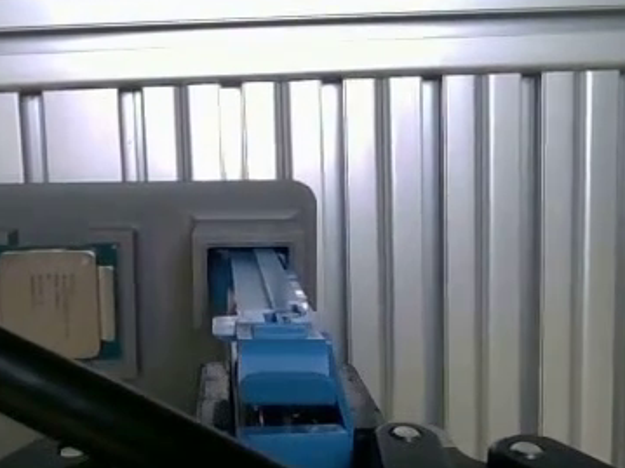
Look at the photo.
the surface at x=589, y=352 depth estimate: 0.30 metres
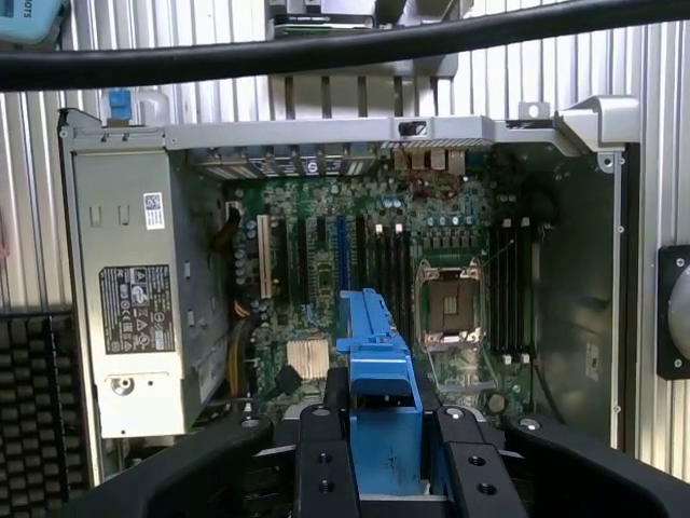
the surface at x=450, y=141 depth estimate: 0.32 metres
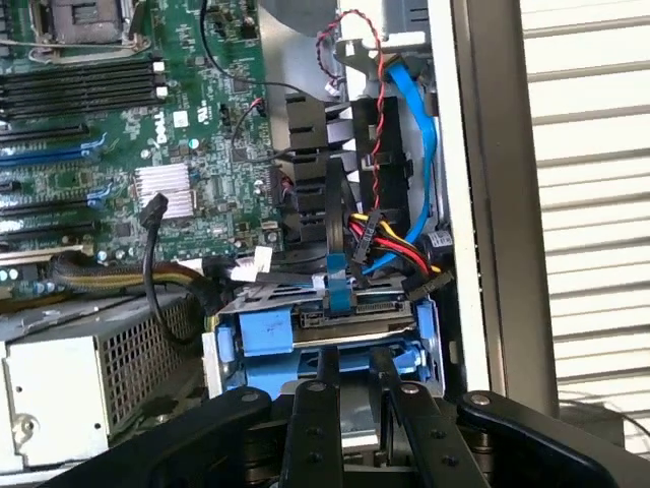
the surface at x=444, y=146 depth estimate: 0.19 metres
